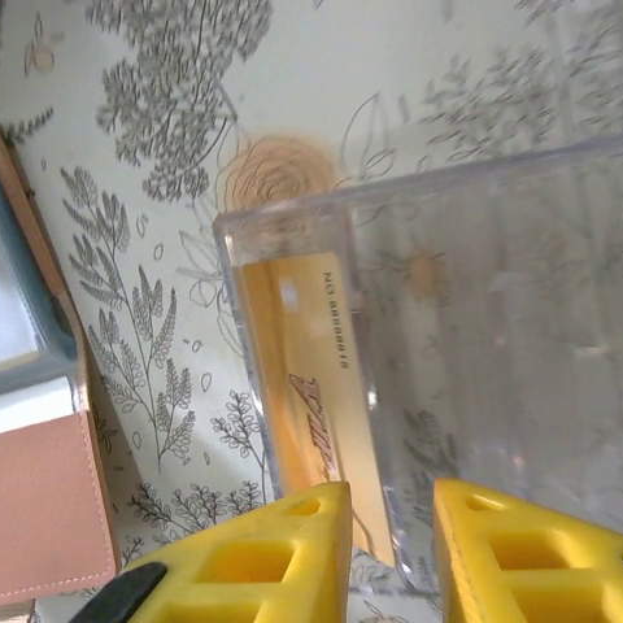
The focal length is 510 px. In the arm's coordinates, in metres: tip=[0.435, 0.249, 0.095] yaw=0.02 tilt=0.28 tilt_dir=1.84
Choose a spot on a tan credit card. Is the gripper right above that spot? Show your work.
Tan credit card: at (303, 344)
Where the gripper would land: (406, 376)
Offset right in the image ≈ -0.028 m
Offset up in the image ≈ 0.019 m
Image right, in the arm's axes = (cos(yaw), sin(yaw)) = (cos(0.02), sin(0.02)) = (1.000, 0.020)
Image up, in the arm's axes = (-sin(yaw), cos(yaw)) = (-0.020, 1.000)
Move = offset right × image right + offset up × image up = -0.028 × (1.000, 0.020) + 0.019 × (-0.020, 1.000) = (-0.028, 0.018) m
Goal = tip + move = (0.435, 0.249) + (-0.028, 0.018) = (0.407, 0.267) m
Distance to move = √((-0.028)² + 0.018²) = 0.033 m
Lined up (within 0.02 m)? 0.033 ≥ 0.02, so no
